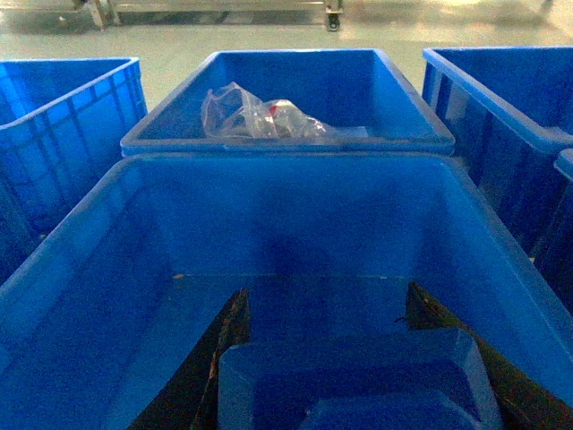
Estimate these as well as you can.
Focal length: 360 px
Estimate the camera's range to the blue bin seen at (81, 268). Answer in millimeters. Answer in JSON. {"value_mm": 273}
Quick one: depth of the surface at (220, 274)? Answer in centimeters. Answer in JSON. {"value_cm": 43.8}
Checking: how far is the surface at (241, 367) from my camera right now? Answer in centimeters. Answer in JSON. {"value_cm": 7.5}
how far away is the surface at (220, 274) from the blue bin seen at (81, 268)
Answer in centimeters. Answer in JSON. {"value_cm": 18.2}
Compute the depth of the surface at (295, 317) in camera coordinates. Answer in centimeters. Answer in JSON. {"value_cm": 39.0}
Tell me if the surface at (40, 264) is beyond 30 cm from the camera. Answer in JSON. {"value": false}
